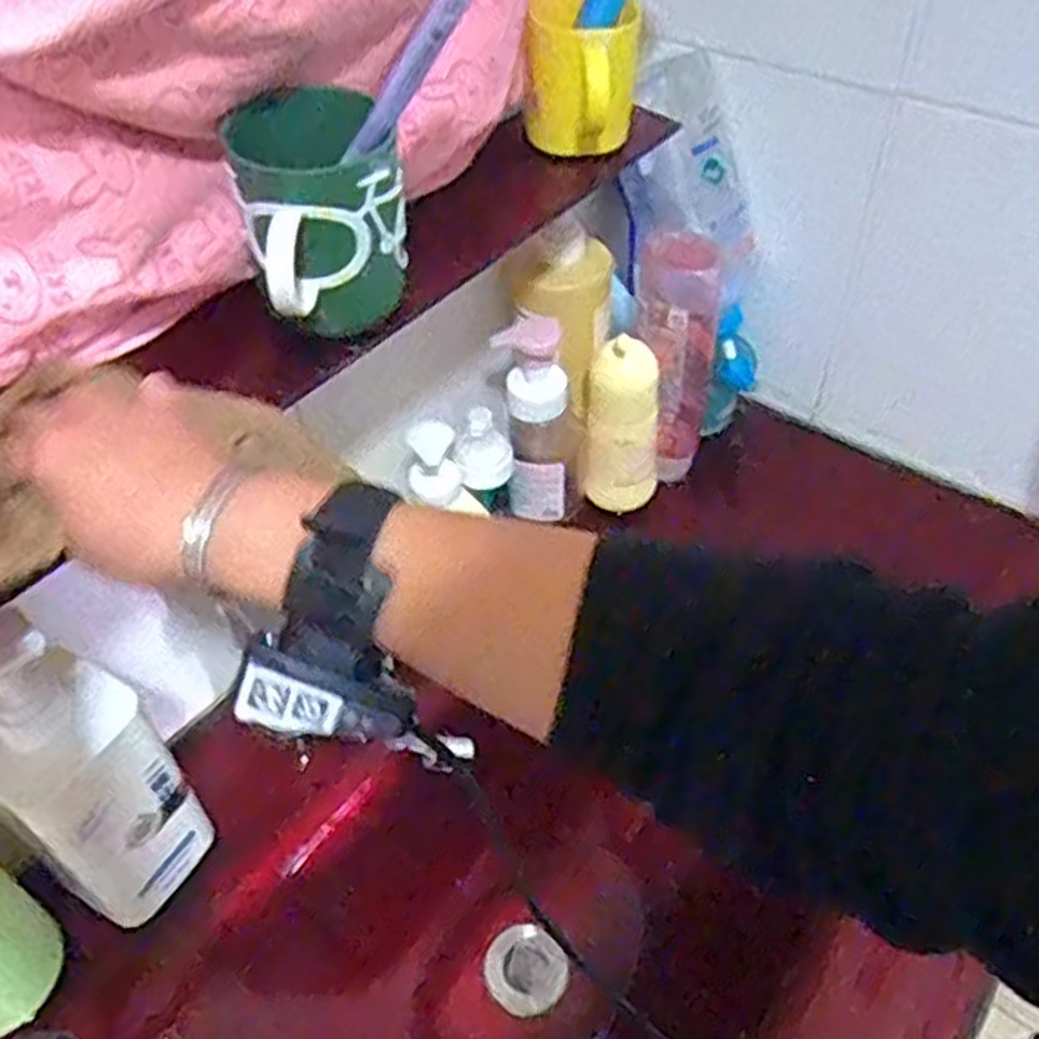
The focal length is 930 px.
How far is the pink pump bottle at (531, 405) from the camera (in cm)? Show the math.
Endpoints: (528, 314), (548, 522)
Physical span ≈ 16.3 cm
Span in pixels = √((548 − 528)² + (522 − 314)²) = 209 px
Distance from the camera = focal length × physical span / span in pixels = 930 × 16.3 / 209 = 72.5 cm
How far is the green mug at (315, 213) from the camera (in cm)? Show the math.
Endpoints: (290, 87), (357, 338)
Physical span ≈ 12.5 cm
Span in pixels = √((357 − 290)² + (338 − 87)²) = 260 px
Distance from the camera = focal length × physical span / span in pixels = 930 × 12.5 / 260 = 44.7 cm
